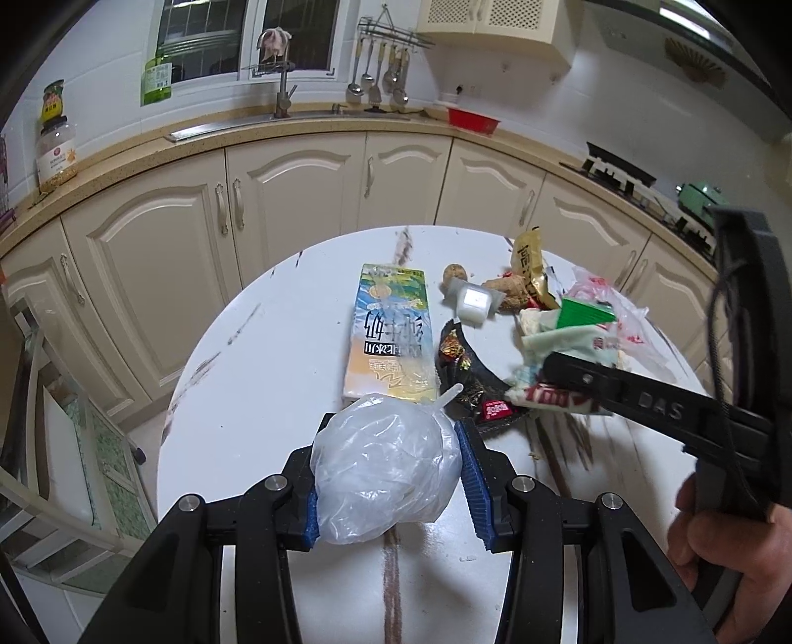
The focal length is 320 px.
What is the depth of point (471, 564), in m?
0.14
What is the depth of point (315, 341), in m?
0.25
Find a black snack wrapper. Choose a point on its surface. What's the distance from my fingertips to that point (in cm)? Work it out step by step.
Where the fingertips would meet: at (394, 435), depth ~ 13.1 cm
Black snack wrapper: at (482, 401), depth ~ 19.5 cm
Forward = object depth - fingertip depth = 19.5 - 13.1 = 6.4 cm
Right of the fingertips ~ 5.6 cm
Down from the fingertips ~ -0.4 cm
Straight-line distance = sqrt(forward**2 + right**2 + down**2) = sqrt(6.4**2 + 5.6**2 + (-0.4)**2) = 8.5 cm
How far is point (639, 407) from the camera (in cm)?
12.4
